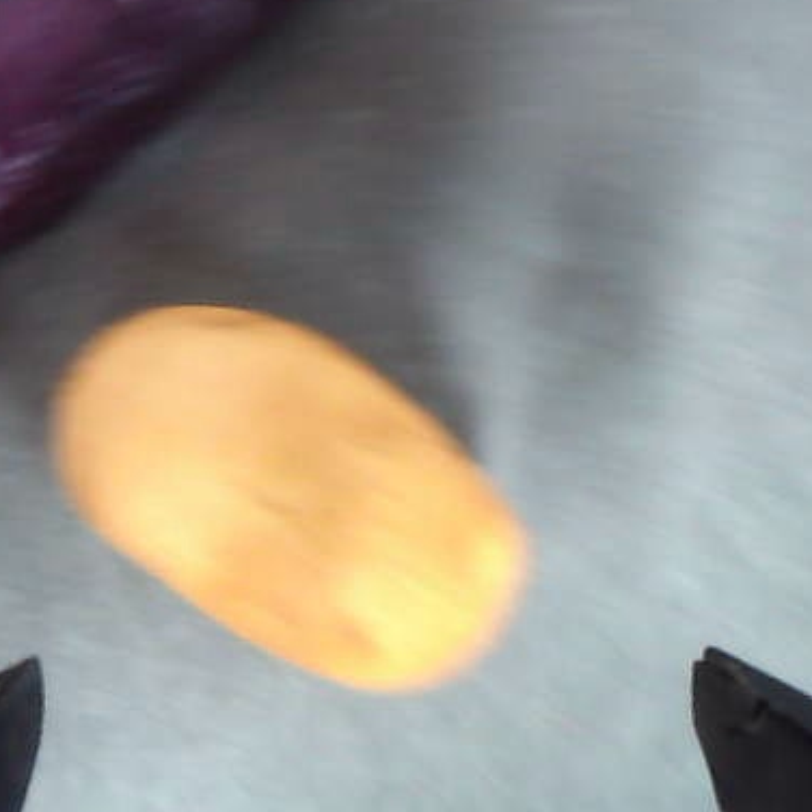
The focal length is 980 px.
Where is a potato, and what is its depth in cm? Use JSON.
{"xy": [232, 448], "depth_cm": 16.5}
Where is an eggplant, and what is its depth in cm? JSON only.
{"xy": [68, 70], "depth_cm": 17.3}
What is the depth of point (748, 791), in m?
0.117
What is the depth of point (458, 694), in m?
0.242
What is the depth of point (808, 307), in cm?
27.2
